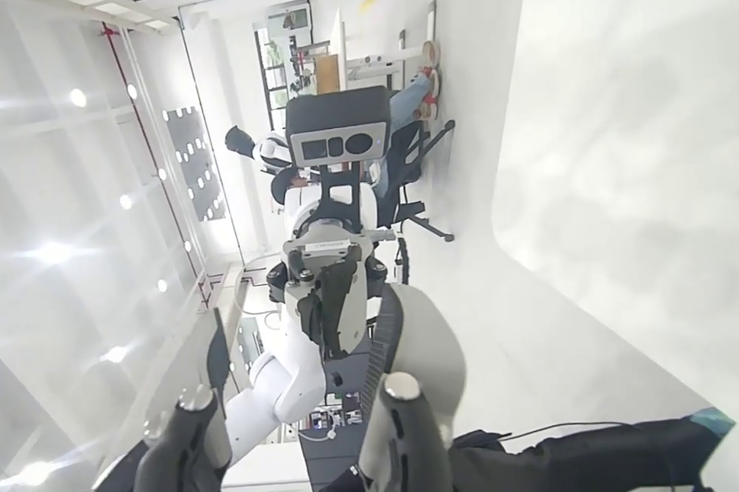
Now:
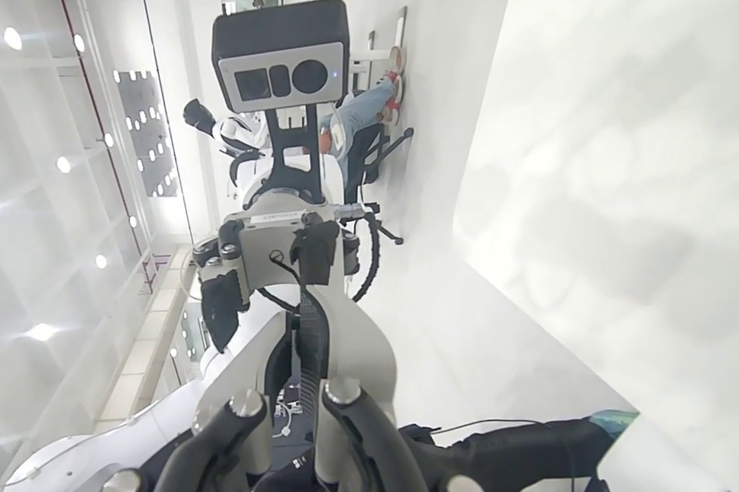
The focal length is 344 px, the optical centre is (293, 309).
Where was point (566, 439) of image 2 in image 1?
[661, 442]
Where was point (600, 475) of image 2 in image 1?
[705, 482]
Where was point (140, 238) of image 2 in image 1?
[195, 261]
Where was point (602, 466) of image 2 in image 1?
[706, 472]
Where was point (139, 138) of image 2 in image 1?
[188, 169]
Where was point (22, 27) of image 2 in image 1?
[85, 86]
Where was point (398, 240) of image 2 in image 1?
[448, 237]
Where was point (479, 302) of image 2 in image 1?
[545, 295]
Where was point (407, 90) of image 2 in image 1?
[443, 83]
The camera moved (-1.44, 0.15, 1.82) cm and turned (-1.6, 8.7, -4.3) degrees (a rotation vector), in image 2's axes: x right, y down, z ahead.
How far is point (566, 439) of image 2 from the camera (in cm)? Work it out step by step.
In image 1: (661, 442)
Lens distortion: small
Without the rotation = (661, 442) rotated by (1.6, -8.7, 4.3) degrees = (553, 436)
Disparity in x = 553 − 566 = -13 px
Pixels from centre = 553 − 293 = 260 px
Depth = (focal length × move right − pixels from centre × move ahead) / disparity = (344 × (-1.44) − 260 × 1.82) / (-13) = (-495.36 − 473.2) / (-13) = -968.56 / (-13) = 74.5 cm
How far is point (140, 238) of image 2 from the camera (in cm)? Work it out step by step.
In image 1: (195, 261)
Lens distortion: small
Without the rotation = (195, 261) rotated by (1.6, -8.7, 4.3) degrees = (140, 238)
Disparity in x = 140 − 140 = 0 px, too small to triangulate
Depth by eye ≈ 717.4 cm
